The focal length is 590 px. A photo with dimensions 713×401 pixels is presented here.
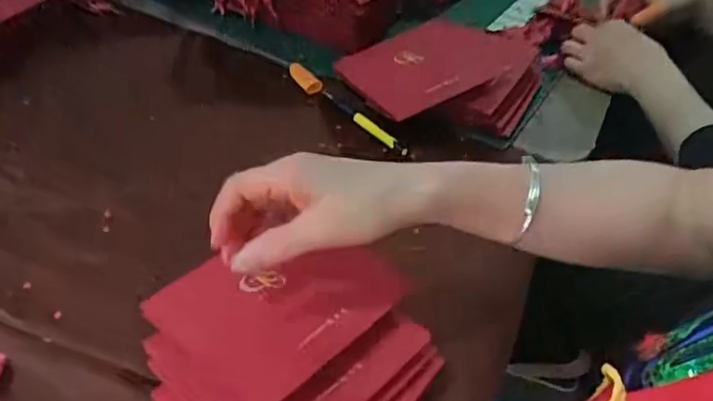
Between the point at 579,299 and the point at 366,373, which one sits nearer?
the point at 366,373

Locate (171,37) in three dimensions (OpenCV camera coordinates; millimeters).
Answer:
(-232, -204, 745)

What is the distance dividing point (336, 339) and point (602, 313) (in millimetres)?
225

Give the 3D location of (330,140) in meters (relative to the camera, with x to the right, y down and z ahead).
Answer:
(-0.027, -0.064, 0.634)

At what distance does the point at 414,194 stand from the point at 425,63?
1.236 feet

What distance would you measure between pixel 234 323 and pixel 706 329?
0.279 metres

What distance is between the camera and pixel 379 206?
356 mm

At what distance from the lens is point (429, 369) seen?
0.400 metres

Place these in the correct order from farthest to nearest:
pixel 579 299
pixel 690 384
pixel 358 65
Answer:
1. pixel 358 65
2. pixel 579 299
3. pixel 690 384

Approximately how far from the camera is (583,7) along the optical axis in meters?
0.784

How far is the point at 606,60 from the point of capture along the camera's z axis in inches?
27.79

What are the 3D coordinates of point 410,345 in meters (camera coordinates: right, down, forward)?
(0.036, 0.096, 0.394)

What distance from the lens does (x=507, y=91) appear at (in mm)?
647

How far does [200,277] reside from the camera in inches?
17.03

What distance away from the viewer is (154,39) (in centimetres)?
74.2

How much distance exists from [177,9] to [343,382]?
554 millimetres

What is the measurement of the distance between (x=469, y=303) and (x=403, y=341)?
0.327 feet

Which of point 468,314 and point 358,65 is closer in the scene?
point 468,314

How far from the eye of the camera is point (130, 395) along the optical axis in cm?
40.4

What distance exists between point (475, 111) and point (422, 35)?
0.164 metres

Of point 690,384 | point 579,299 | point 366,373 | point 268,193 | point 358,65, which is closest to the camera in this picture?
point 690,384

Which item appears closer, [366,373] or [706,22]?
[366,373]

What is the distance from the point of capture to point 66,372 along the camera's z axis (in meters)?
0.413
